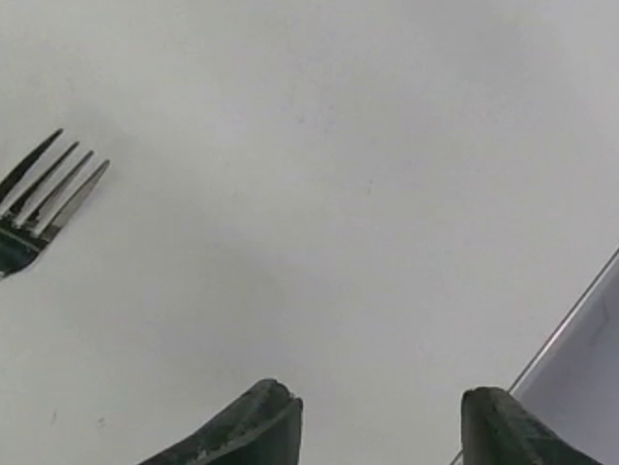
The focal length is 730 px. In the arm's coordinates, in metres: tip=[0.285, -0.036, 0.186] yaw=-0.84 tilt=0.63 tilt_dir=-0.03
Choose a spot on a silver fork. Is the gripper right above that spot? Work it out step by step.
Silver fork: pixel (10, 235)
Spot straight below the gripper: (188, 187)
Gap right in the picture ≈ -0.067 m
Gap up in the picture ≈ -0.009 m
Picture right, in the arm's axes = (cos(yaw), sin(yaw)) = (cos(-0.84), sin(-0.84)) = (0.667, -0.745)
Picture up, in the arm's axes = (-sin(yaw), cos(yaw)) = (0.745, 0.667)
Move = gap right × picture right + gap up × picture up = -0.067 × (0.667, -0.745) + (-0.009) × (0.745, 0.667) = (-0.051, 0.044) m
Target = tip + move = (0.285, -0.036) + (-0.051, 0.044) = (0.234, 0.008) m
Length of the move = √((-0.051)² + 0.044²) = 0.067 m
Lined up (within 0.02 m)? 0.067 ≥ 0.02, so no
